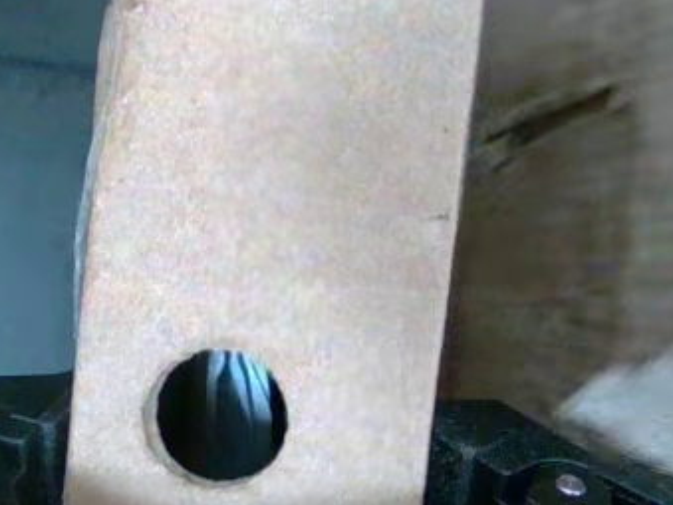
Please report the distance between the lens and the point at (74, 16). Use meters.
0.267
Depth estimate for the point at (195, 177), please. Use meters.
0.122
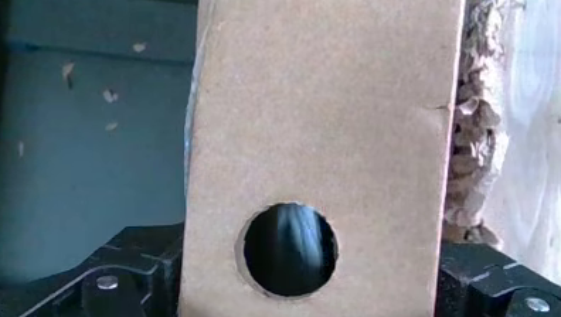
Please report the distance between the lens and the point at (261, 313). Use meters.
0.122
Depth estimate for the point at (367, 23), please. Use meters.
0.123
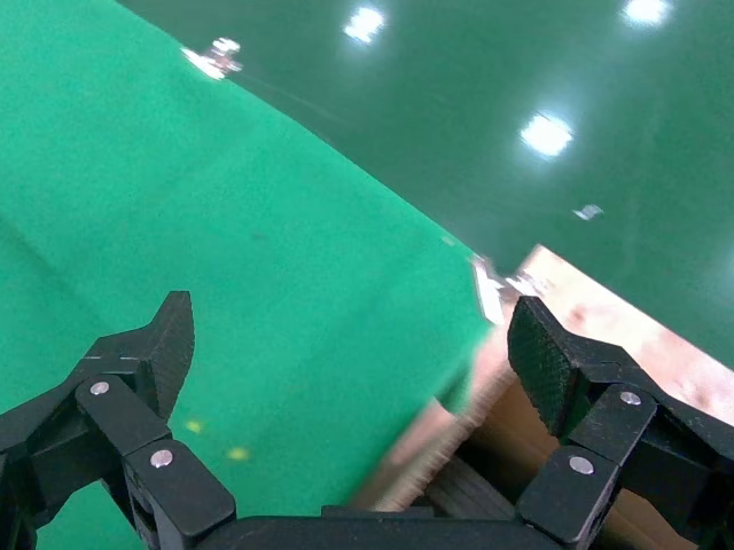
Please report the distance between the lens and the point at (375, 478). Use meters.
0.456
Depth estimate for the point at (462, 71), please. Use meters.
0.647
